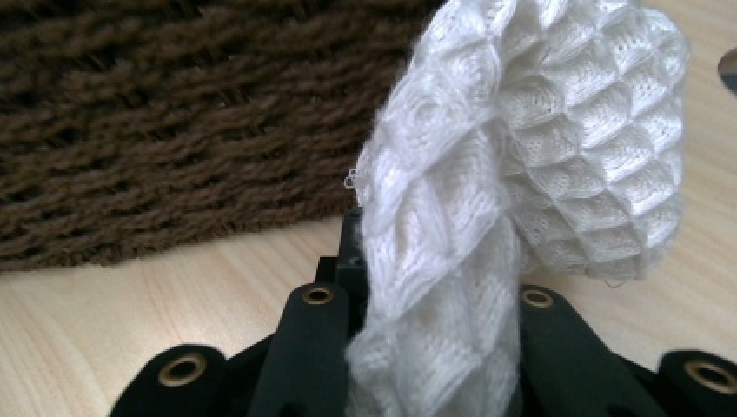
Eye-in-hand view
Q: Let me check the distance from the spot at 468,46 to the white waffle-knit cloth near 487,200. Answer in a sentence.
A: As the crow flies, the spot at 468,46 to the white waffle-knit cloth near 487,200 is 2.7cm.
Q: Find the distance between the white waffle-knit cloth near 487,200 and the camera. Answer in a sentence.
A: The white waffle-knit cloth near 487,200 appears at a camera distance of 6.0cm.
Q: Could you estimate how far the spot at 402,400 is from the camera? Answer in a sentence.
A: In camera coordinates, the spot at 402,400 has a depth of 5.8cm.
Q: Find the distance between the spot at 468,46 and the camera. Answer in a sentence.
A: The z-distance from the camera to the spot at 468,46 is 6.4cm.
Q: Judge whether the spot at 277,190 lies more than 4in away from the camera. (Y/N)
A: Y
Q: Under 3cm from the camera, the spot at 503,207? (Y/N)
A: N
